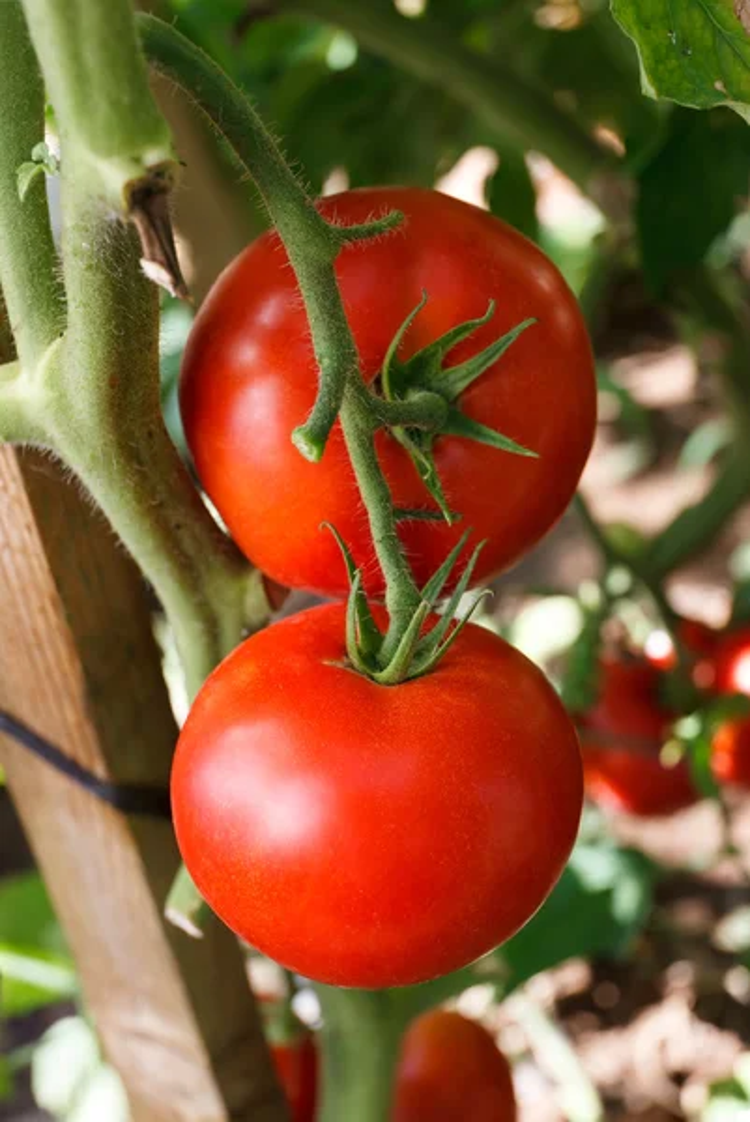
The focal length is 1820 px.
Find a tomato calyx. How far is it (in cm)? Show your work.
Location: (444, 393)
Endpoints: (425, 292), (446, 520)
Size in pixels = √((446 − 425)² + (520 − 292)²) = 229 px
Actual size ≈ 4.2 cm
Depth = focal length × actual size ÷ size in pixels = 1820 × 4.2 ÷ 229 = 33.4 cm
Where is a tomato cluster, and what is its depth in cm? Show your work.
Location: (290, 705)
Endpoints: (363, 986), (408, 189)
Size in pixels = √((408 − 363)² + (986 − 189)²) = 798 px
Actual size ≈ 14.4 cm
Depth = focal length × actual size ÷ size in pixels = 1820 × 14.4 ÷ 798 = 32.8 cm
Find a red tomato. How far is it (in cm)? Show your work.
Location: (380, 296)
Endpoints: (193, 453), (586, 333)
Size in pixels = √((586 − 193)² + (453 − 333)²) = 411 px
Actual size ≈ 7.8 cm
Depth = focal length × actual size ÷ size in pixels = 1820 × 7.8 ÷ 411 = 34.5 cm
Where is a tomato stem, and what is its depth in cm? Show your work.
Location: (318, 302)
Endpoints: (144, 15), (414, 610)
Size in pixels = √((414 − 144)² + (610 − 15)²) = 653 px
Actual size ≈ 11.0 cm
Depth = focal length × actual size ÷ size in pixels = 1820 × 11.0 ÷ 653 = 30.7 cm
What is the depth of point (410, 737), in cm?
31.8
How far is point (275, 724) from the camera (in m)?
0.32
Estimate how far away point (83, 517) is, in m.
0.41
